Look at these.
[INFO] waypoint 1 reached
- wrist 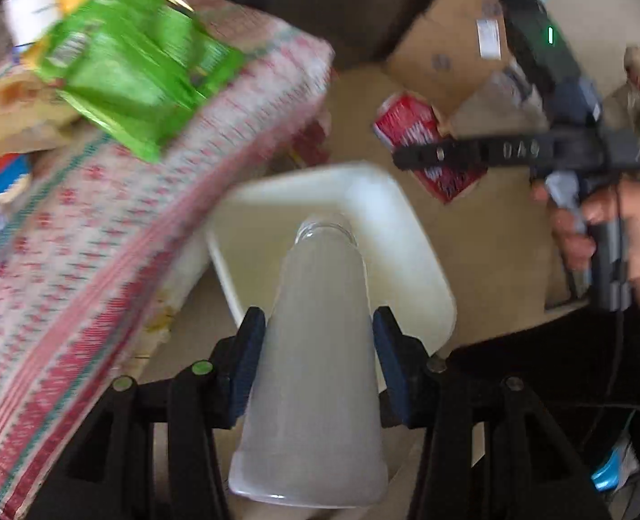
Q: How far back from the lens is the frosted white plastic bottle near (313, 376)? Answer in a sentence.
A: I'd estimate 8.2cm.
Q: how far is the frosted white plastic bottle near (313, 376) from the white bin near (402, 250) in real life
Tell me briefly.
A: approx 27.9cm
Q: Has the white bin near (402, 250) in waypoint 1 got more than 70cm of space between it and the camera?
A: no
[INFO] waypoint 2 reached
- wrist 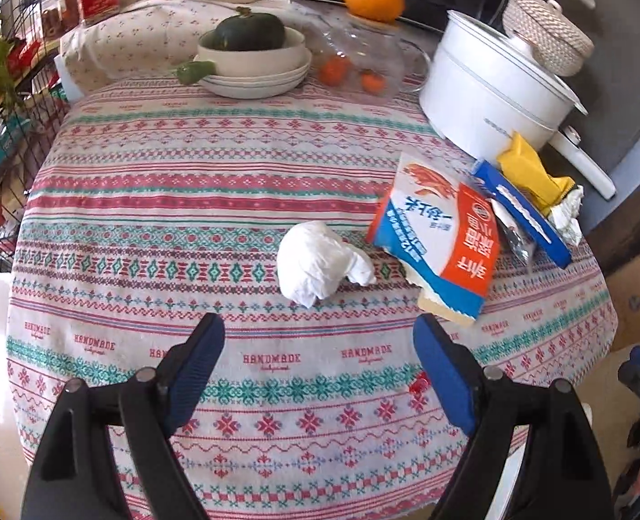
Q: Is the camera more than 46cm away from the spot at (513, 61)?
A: no
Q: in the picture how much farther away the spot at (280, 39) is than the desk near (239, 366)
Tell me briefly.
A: 10.1cm, approximately.
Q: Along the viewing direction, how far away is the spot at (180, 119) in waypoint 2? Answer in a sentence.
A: The camera is 27.6cm from the spot at (180, 119) in waypoint 2.
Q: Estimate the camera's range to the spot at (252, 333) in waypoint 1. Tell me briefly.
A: 9.5cm.
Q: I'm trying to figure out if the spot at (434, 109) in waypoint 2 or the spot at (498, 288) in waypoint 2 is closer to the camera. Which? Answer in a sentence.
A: The closer one is the spot at (498, 288) in waypoint 2.
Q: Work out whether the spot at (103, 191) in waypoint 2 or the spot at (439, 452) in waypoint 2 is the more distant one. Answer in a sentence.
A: The spot at (103, 191) in waypoint 2 is the more distant one.
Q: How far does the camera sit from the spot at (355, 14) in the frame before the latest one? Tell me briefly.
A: About 48.7cm from the camera.
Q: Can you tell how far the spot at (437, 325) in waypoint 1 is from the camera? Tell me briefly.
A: 29.3cm.
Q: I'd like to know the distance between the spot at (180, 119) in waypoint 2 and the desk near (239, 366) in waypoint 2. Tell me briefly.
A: Around 28.8cm.
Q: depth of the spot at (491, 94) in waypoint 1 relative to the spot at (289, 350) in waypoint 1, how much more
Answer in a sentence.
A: It's 124.4cm deeper.
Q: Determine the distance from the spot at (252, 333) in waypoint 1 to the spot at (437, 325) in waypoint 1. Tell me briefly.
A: About 26.0cm, straight-line.
